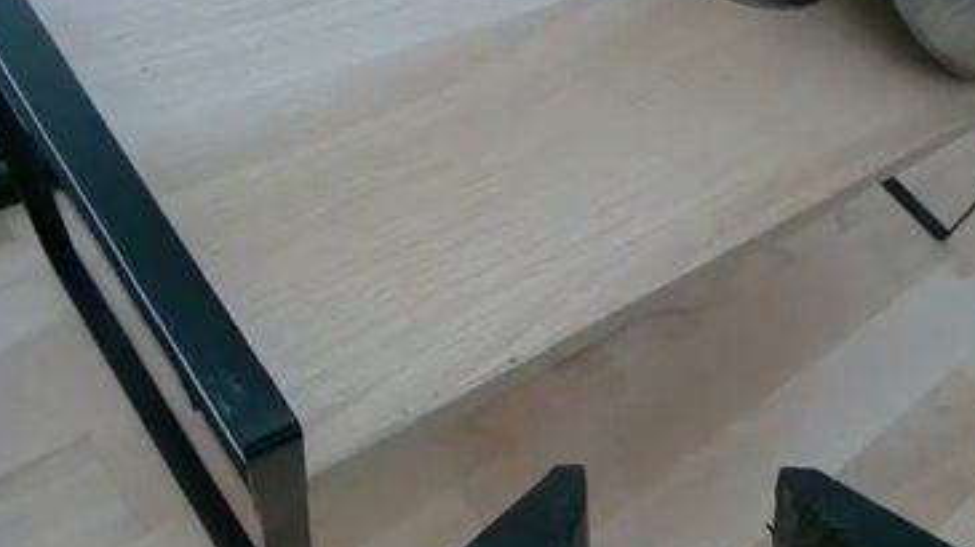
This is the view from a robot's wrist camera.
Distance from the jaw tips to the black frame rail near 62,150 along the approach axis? Approx. 0.080 meters.
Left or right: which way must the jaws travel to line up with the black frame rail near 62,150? Left.
